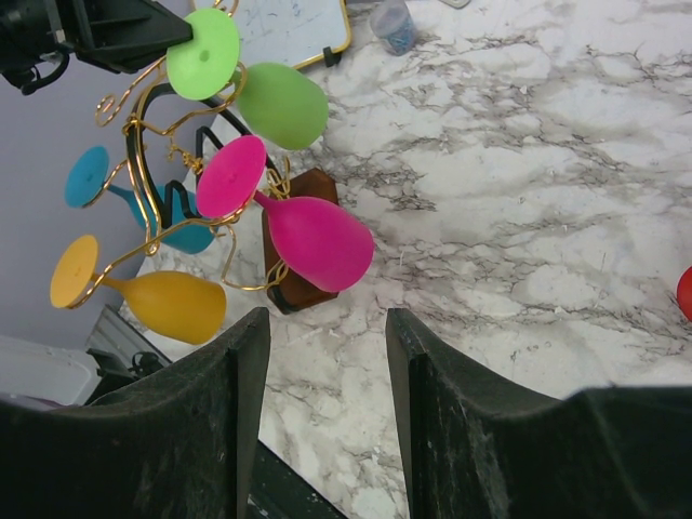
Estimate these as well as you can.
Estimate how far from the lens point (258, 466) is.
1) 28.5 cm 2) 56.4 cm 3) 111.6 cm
2) 56.4 cm
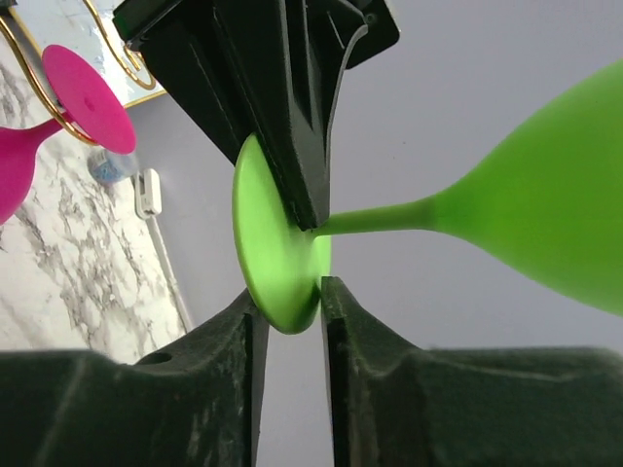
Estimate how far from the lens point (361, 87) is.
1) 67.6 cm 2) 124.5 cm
1) 67.6 cm
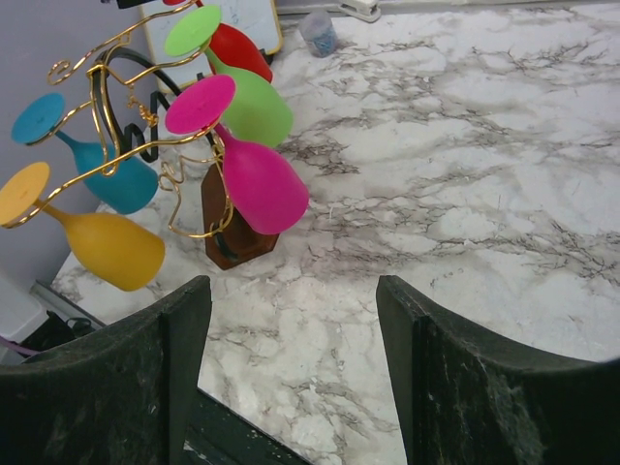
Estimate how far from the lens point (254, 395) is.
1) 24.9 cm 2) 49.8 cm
2) 49.8 cm
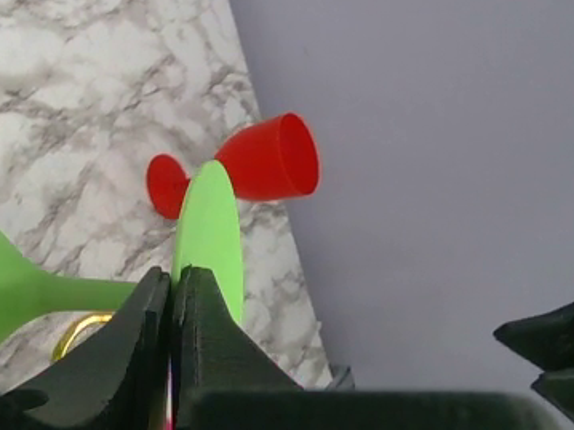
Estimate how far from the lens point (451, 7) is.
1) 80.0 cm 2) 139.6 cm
1) 80.0 cm
